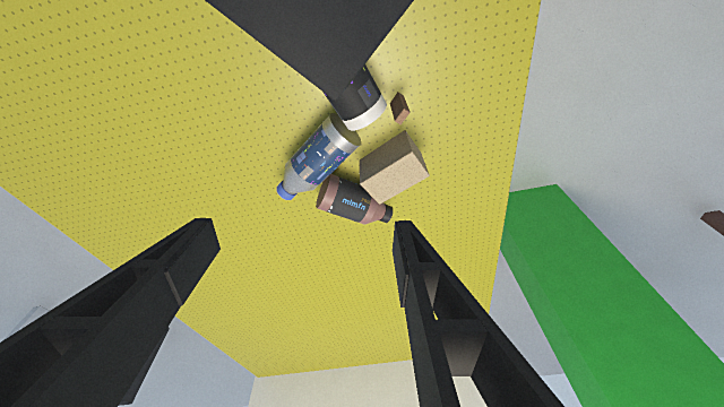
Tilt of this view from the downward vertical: 41°
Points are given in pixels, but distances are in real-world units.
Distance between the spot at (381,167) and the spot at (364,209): 80 millimeters
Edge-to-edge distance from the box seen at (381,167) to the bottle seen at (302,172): 29 millimeters
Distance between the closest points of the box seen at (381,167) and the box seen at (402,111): 37 millimeters
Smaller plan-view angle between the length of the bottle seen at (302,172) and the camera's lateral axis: 46°
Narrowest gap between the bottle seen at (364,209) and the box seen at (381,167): 8 millimeters
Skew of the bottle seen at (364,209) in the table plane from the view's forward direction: 61°
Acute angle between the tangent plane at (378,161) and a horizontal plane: 90°
